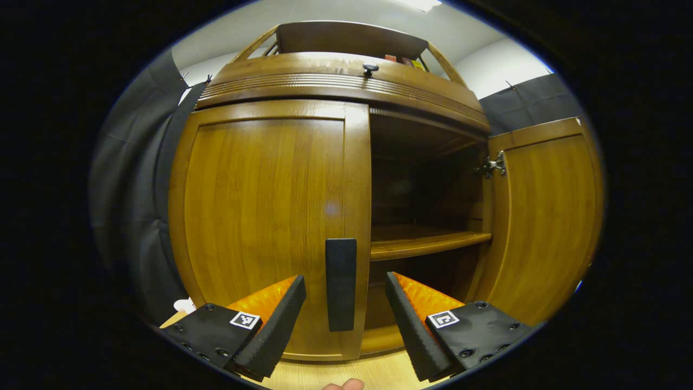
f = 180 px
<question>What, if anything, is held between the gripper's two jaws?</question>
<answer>Nothing is held between the jaws; they are open and empty.</answer>
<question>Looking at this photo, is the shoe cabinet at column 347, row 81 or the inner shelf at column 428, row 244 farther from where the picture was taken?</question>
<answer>inner shelf</answer>
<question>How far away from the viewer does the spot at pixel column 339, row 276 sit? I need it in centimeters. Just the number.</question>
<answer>15.4</answer>
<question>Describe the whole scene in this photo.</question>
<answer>A fisheye view shows a brown wooden cabinet with its left door closed and its right door swung open, revealing a dark interior with a shelf. Two black and orange gripper jaws reach in from the bottom, and a fingertip shows at the lower edge. Dark fabric hangs on both sides of the cabinet, with pale walls above.</answer>
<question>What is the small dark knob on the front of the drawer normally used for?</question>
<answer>It is normally used for pulling the drawer open.</answer>
